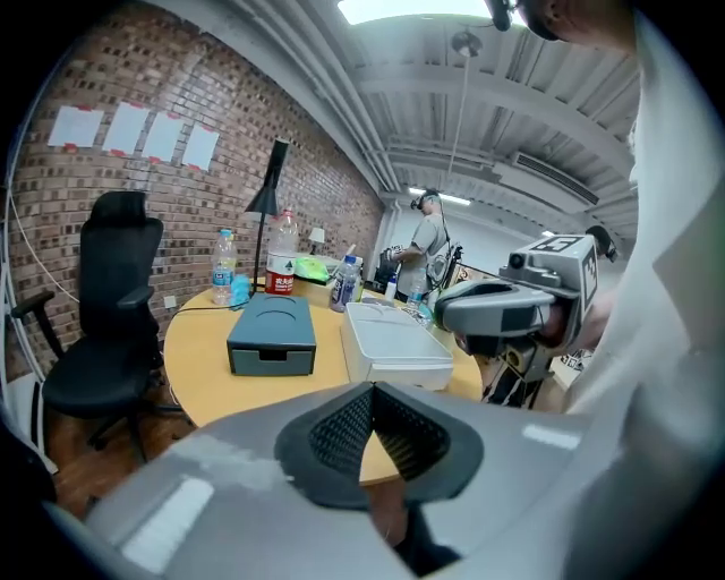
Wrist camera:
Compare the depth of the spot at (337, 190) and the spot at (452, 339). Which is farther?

the spot at (337, 190)

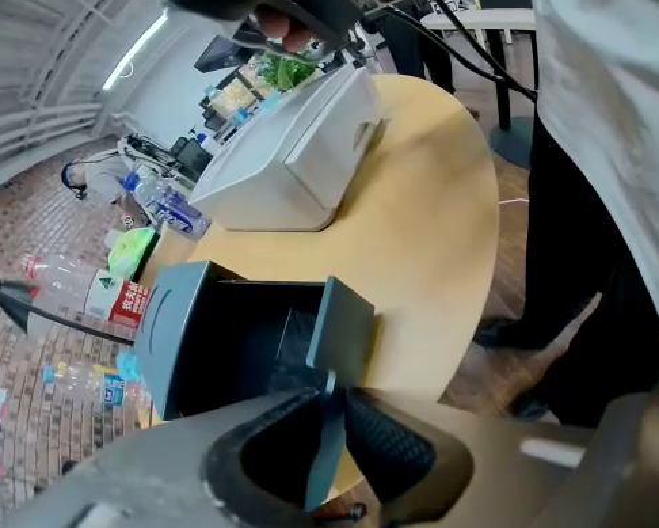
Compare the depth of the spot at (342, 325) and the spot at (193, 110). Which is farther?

the spot at (193, 110)

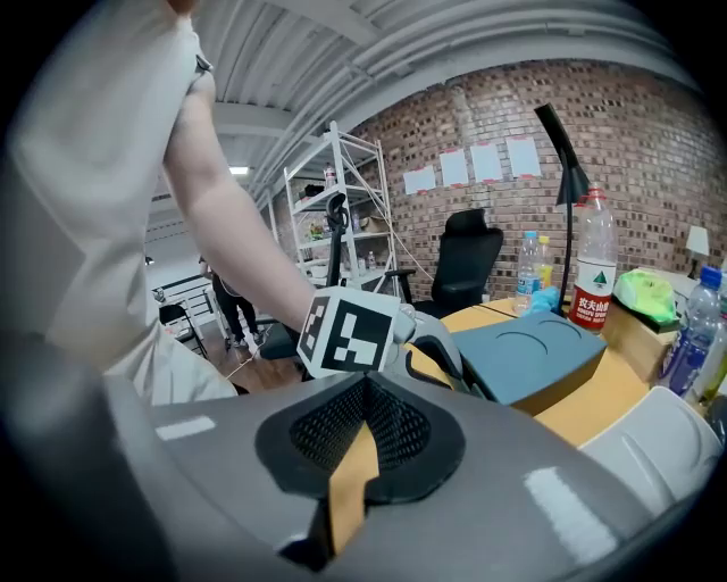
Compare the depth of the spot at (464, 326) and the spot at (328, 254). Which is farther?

the spot at (328, 254)

